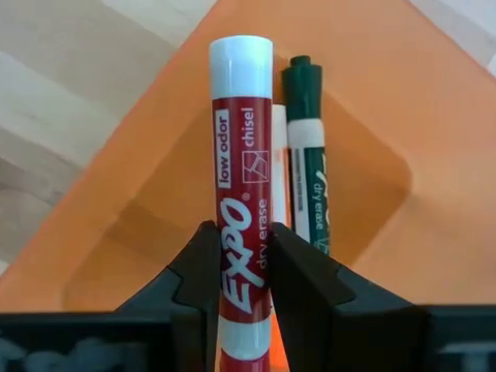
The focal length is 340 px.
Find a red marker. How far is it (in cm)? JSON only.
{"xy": [240, 176], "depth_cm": 9.2}
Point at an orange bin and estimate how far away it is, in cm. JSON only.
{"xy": [384, 208], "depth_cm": 16.9}
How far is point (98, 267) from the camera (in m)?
0.164
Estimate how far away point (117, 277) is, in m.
0.165
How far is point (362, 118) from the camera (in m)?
0.166
